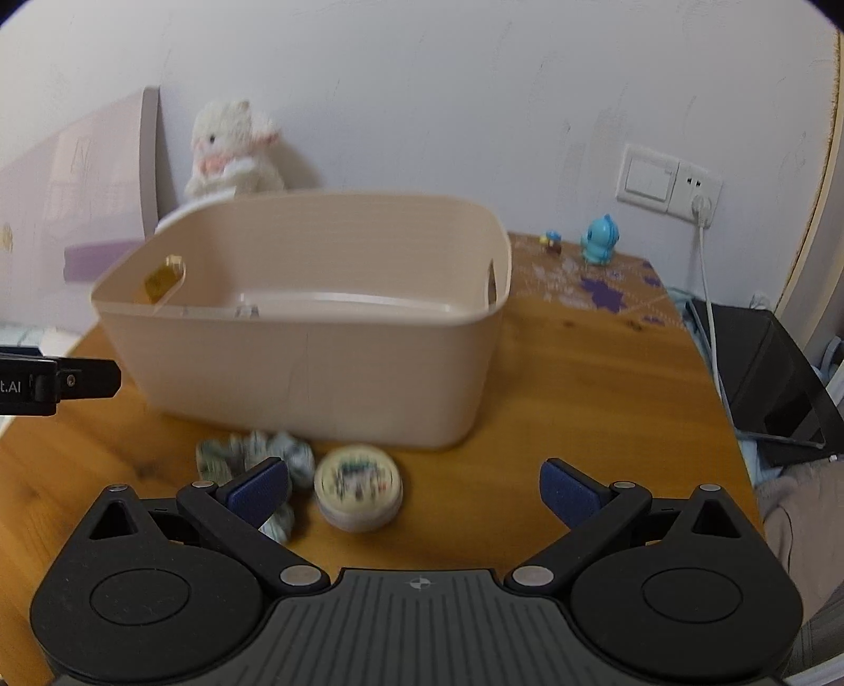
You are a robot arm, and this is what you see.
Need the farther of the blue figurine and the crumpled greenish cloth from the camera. The blue figurine
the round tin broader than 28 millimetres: Yes
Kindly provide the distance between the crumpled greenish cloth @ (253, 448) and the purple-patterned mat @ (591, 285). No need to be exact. 435 millimetres
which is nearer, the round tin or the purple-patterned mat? The round tin
